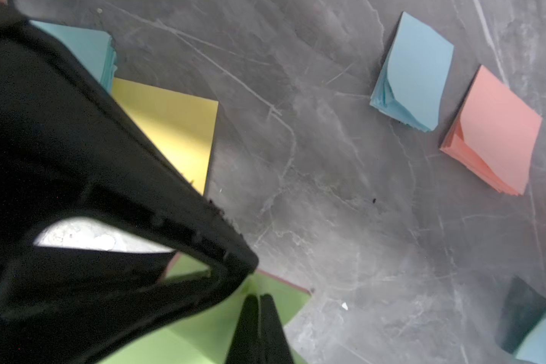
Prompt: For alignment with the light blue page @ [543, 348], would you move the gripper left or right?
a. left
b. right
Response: b. right

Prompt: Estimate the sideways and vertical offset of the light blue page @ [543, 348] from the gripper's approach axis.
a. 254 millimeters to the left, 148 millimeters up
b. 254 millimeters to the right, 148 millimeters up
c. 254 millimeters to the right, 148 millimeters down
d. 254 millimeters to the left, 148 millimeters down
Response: c. 254 millimeters to the right, 148 millimeters down

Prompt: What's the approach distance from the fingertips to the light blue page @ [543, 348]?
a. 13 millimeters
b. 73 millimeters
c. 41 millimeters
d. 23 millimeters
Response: b. 73 millimeters

